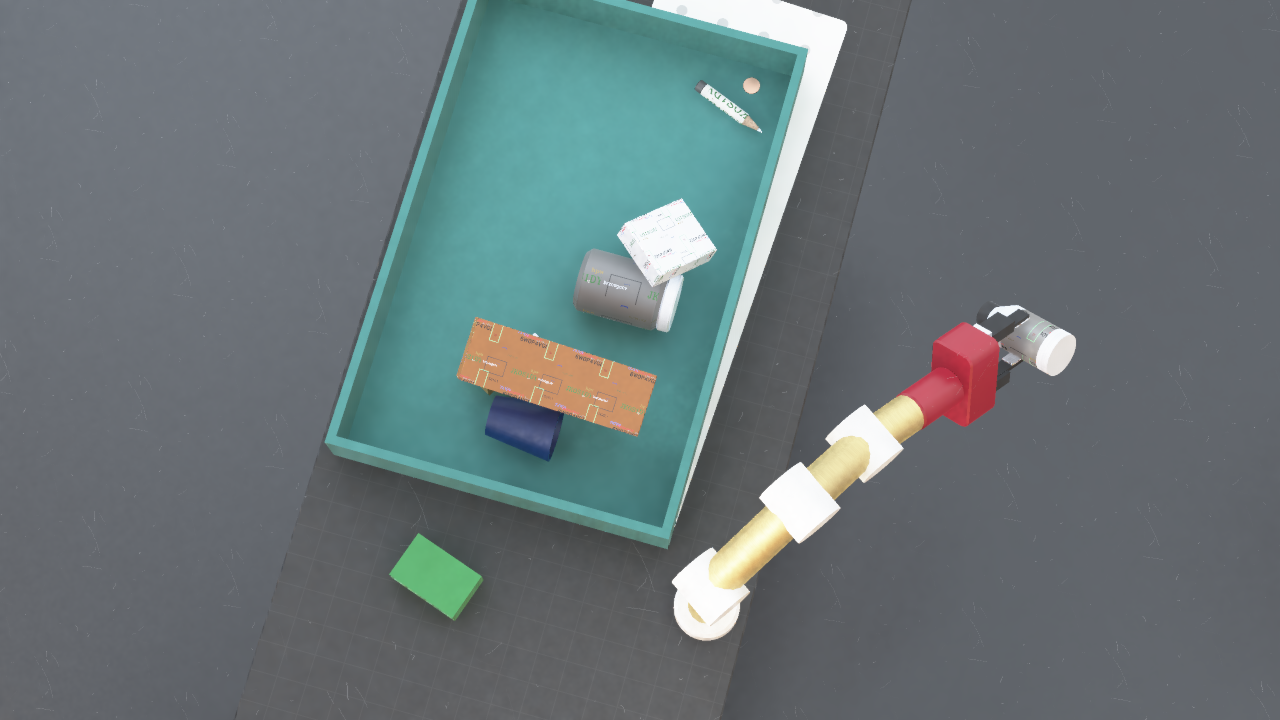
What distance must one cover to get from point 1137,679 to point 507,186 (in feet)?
3.92

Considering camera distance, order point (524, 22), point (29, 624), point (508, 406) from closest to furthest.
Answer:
1. point (508, 406)
2. point (524, 22)
3. point (29, 624)

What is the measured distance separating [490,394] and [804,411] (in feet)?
2.53

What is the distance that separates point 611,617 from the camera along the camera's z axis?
248.4 centimetres

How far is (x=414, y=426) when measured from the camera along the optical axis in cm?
253.1

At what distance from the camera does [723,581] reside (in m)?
2.27

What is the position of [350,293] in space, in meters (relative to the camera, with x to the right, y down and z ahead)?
(-0.427, -0.098, 3.233)

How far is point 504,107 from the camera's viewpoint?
262.0cm

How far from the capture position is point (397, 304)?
2564 mm

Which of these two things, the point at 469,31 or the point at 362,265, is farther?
the point at 362,265

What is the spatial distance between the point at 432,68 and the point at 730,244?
2.948 ft

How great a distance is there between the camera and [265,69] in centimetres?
331.4

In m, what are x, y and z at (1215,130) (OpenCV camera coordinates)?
(0.862, -0.344, 3.287)

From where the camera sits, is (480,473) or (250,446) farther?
(250,446)

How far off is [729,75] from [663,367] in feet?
1.21

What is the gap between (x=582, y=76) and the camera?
8.623 ft

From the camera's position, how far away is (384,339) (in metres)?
2.56
